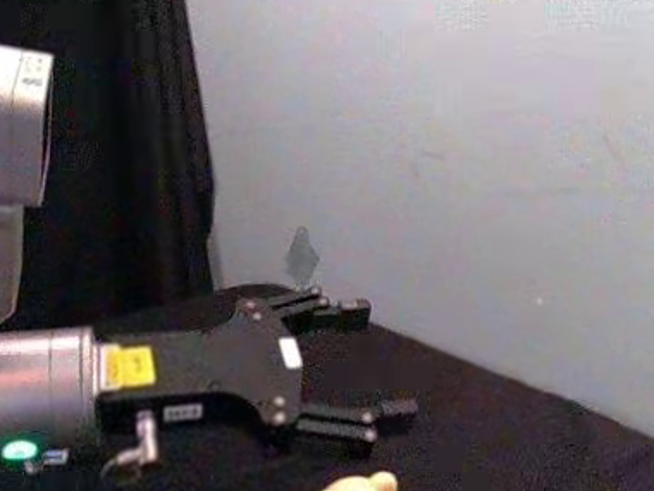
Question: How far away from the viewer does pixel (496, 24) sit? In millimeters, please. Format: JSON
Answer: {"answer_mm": 536}

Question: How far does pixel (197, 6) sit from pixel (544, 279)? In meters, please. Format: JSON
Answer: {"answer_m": 0.579}

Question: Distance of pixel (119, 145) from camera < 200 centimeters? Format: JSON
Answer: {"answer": true}

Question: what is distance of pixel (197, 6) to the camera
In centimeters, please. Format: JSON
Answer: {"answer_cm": 88.0}

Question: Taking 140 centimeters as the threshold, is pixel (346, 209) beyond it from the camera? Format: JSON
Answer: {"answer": false}

